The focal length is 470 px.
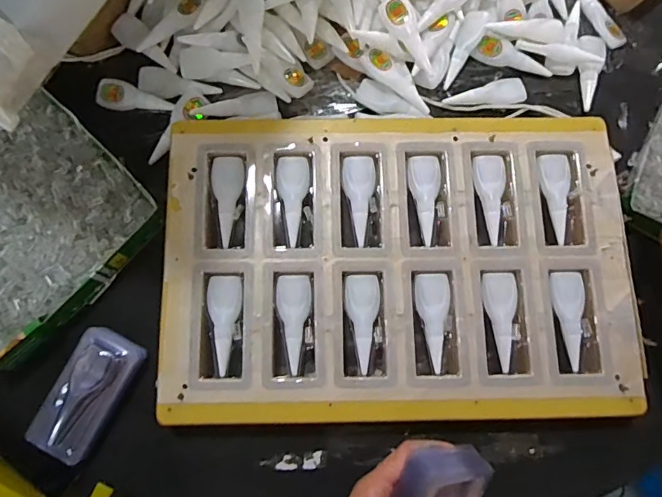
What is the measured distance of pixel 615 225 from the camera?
0.439 meters

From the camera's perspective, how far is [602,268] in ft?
1.412

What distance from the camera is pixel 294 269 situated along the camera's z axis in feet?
1.391

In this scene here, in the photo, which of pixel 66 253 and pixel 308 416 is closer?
pixel 308 416

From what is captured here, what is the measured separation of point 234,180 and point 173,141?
69 millimetres

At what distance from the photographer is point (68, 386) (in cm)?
40.0

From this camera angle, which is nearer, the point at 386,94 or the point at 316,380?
the point at 316,380

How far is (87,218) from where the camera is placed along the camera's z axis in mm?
449

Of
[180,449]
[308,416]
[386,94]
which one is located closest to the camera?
[308,416]

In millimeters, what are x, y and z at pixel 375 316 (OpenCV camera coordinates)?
(39, 60, 420)

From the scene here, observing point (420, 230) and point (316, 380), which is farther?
point (420, 230)

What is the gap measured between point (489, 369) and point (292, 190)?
23.7cm

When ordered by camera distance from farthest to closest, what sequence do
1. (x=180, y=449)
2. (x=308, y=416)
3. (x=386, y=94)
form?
(x=386, y=94) → (x=180, y=449) → (x=308, y=416)

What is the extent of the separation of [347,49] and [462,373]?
33.1cm

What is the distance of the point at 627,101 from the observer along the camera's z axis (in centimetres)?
51.2

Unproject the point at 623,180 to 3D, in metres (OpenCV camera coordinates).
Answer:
(0.294, -0.068, 0.484)

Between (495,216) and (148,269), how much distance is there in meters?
0.333

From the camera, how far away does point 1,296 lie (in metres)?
0.431

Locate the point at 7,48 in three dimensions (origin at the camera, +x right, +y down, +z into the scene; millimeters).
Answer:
(-227, -140, 330)

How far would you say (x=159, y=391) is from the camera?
0.395m

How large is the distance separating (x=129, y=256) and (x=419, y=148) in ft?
0.967

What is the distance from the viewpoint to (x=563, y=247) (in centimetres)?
43.4

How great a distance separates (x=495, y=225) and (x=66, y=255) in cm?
40.2
